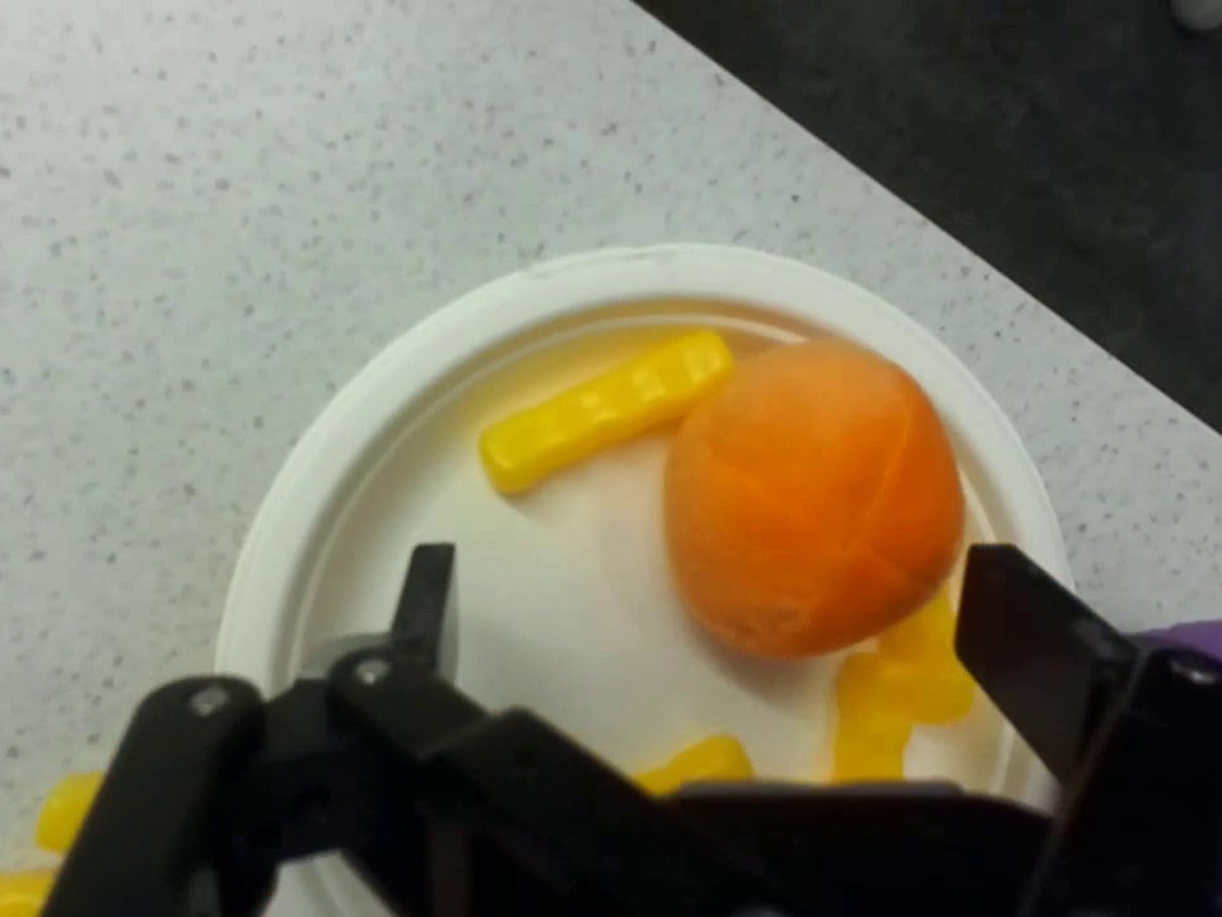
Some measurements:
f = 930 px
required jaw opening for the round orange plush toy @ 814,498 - 1.9 inches.
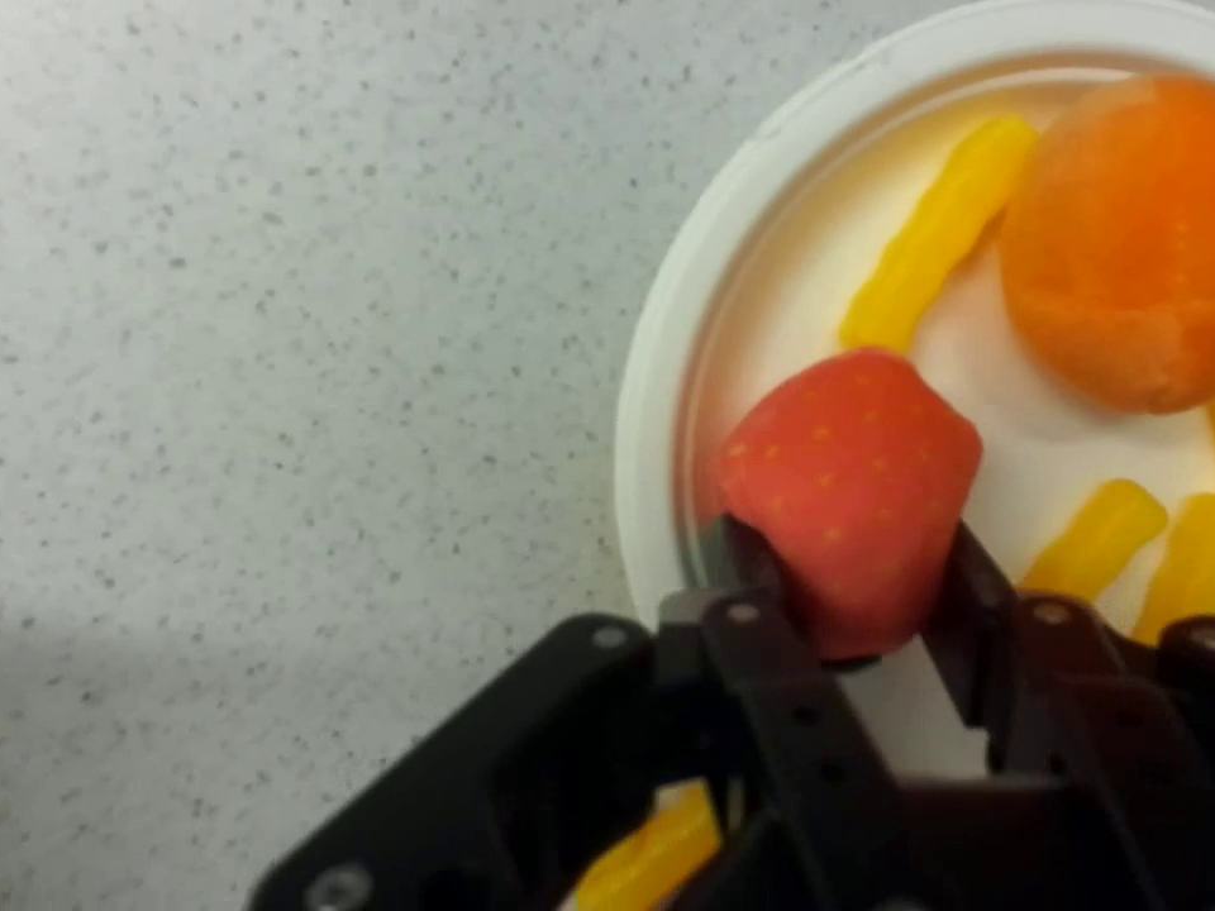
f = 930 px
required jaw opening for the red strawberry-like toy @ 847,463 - 1.6 inches.
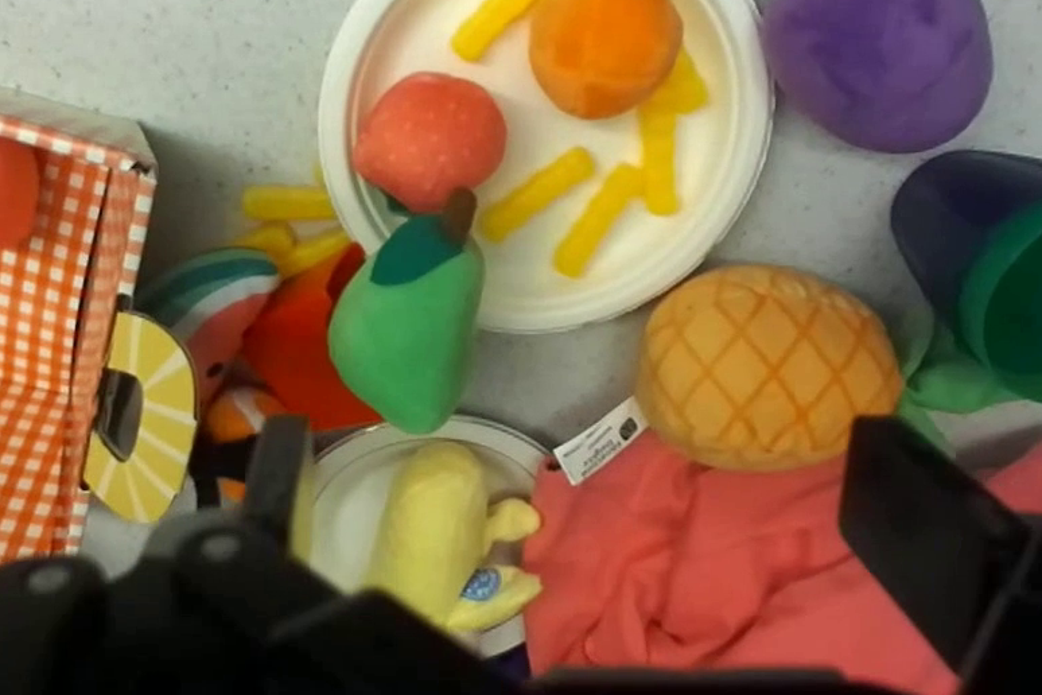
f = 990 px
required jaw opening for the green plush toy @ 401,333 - 2.0 inches.
